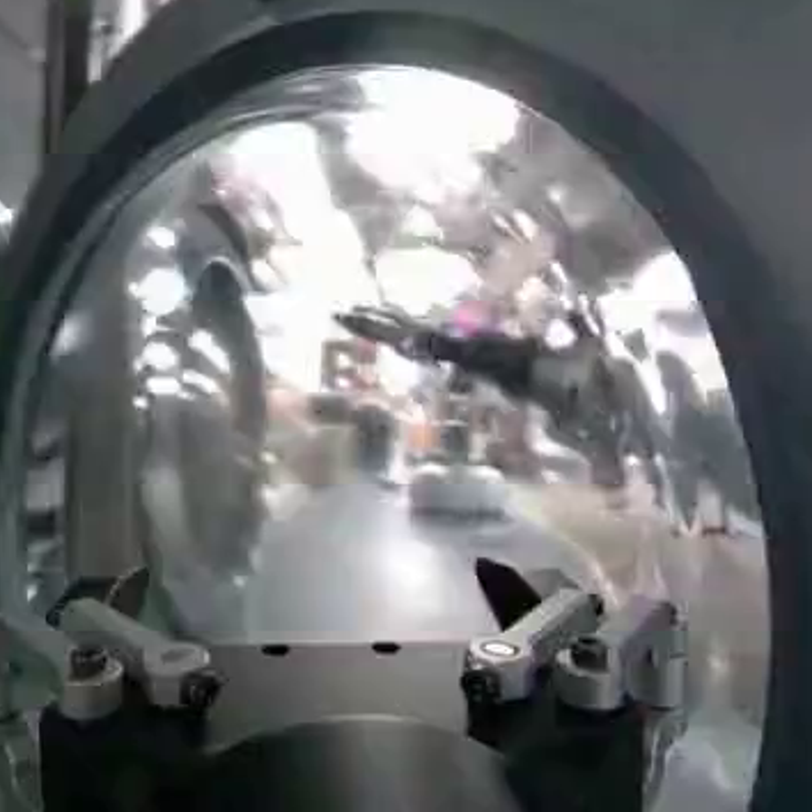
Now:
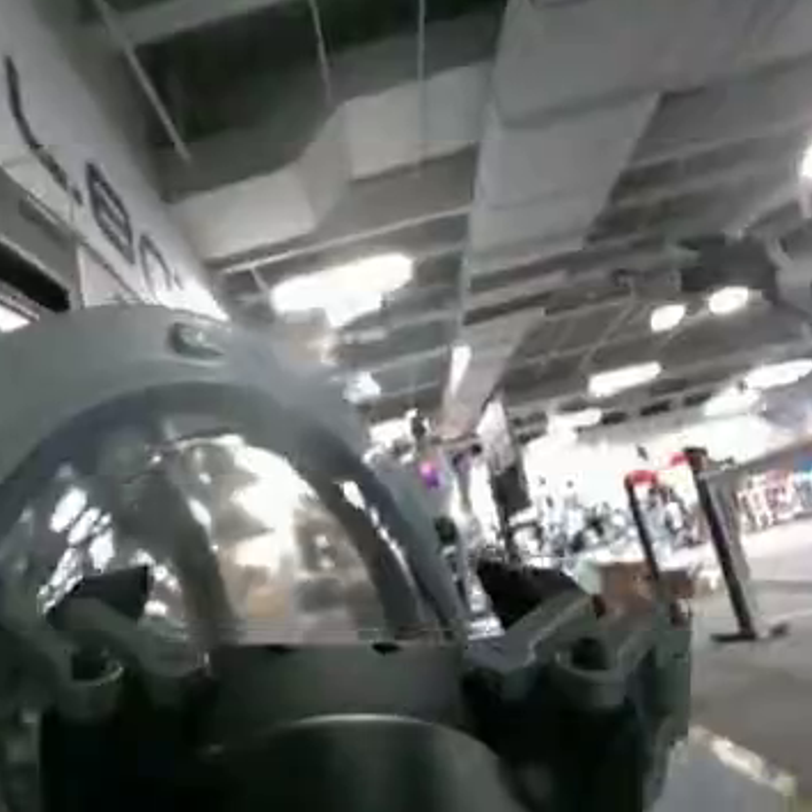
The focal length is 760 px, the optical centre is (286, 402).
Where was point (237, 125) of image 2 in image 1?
out of view
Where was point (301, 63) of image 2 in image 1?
out of view
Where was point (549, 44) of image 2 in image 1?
out of view
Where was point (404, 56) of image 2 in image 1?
out of view
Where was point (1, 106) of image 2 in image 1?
out of view
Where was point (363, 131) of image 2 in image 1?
out of view
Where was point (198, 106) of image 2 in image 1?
out of view
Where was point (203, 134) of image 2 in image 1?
out of view
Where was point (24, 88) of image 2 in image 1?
out of view
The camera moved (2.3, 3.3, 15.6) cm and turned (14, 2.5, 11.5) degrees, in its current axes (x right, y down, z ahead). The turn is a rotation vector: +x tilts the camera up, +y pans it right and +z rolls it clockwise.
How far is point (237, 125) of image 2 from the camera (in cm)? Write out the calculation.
Match in image 1: out of view, so can't triangulate
Estimated depth ≈ 560.6 cm
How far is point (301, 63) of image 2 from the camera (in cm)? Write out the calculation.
Match in image 1: out of view, so can't triangulate
Estimated depth ≈ 566.7 cm
